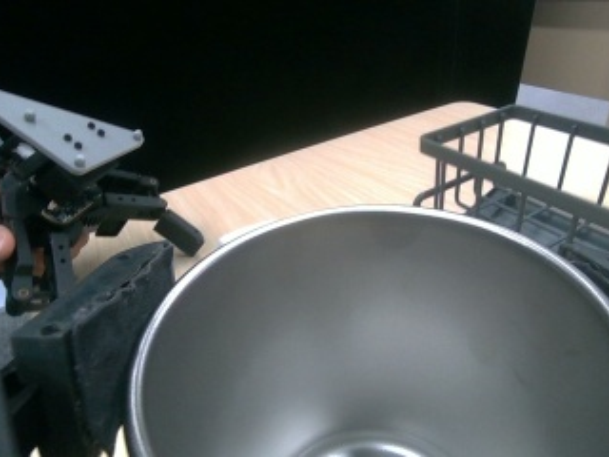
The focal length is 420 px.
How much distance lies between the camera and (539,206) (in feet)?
0.96

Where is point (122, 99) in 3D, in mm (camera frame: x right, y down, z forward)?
(-373, -264, 863)

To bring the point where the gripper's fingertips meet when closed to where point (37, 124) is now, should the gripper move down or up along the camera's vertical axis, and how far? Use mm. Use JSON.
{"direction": "up", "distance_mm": 65}

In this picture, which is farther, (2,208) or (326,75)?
(326,75)

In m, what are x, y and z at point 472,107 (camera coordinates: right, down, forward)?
(0.250, -0.179, 0.602)

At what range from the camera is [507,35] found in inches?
54.05

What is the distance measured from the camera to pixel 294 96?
106.0cm

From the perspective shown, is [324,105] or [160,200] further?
[324,105]

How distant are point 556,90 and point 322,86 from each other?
1111mm

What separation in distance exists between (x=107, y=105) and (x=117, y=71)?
71 millimetres

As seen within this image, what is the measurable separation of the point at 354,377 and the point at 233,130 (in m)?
0.97

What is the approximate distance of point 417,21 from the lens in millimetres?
1179

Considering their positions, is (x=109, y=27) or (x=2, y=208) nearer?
(x=2, y=208)

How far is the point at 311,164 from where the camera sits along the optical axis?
484 mm

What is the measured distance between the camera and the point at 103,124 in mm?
269

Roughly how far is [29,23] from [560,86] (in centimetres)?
173.7

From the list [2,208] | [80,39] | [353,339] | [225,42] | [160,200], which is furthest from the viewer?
[225,42]

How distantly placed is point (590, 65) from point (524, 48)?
27.7 cm

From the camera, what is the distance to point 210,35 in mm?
893

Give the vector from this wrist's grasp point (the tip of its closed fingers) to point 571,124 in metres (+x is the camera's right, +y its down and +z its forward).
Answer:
(0.155, -0.072, 0.140)

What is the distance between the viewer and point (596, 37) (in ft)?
4.66

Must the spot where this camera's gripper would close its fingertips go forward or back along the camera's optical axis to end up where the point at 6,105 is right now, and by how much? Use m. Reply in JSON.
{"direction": "forward", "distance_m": 0.118}

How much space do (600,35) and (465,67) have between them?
0.53 meters

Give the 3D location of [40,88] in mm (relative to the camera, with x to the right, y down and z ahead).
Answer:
(-496, -264, 794)

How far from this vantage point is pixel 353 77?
113.8 centimetres

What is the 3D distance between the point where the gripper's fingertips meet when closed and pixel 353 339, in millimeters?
23

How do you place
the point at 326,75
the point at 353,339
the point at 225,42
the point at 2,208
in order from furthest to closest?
1. the point at 326,75
2. the point at 225,42
3. the point at 2,208
4. the point at 353,339
